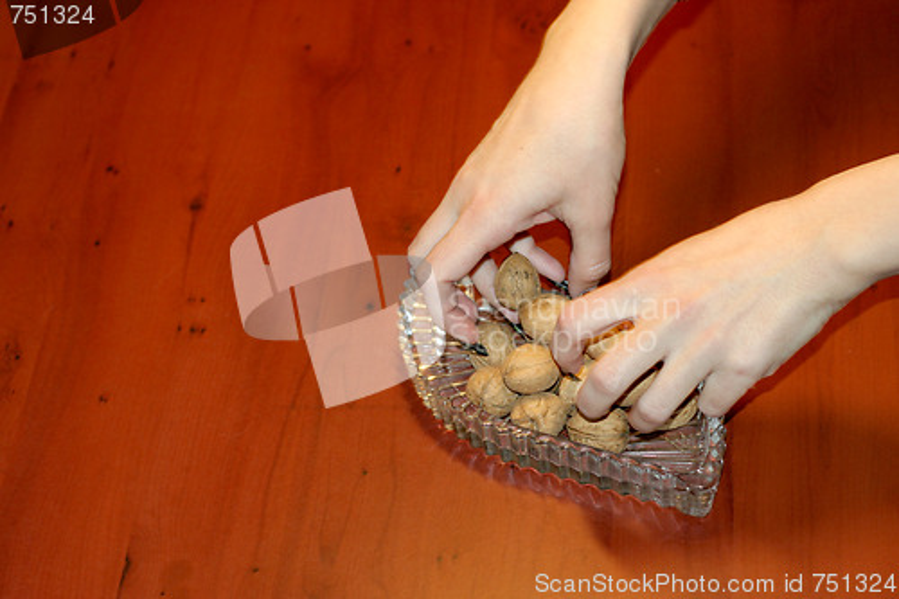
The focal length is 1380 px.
please estimate depth for the walnut at (601, 430)
(A) 15.1 inches (B) 30.0 inches
B
Which one is physically bigger: the glass dish, or the walnut at (601, 430)?
(A) the walnut (B) the glass dish
B
Estimate the true distance between the walnut at (601, 430) and the glass dish at (626, 472).
(A) 0.7 inches (B) 1.7 inches (C) 2.8 inches (D) 1.1 inches
D
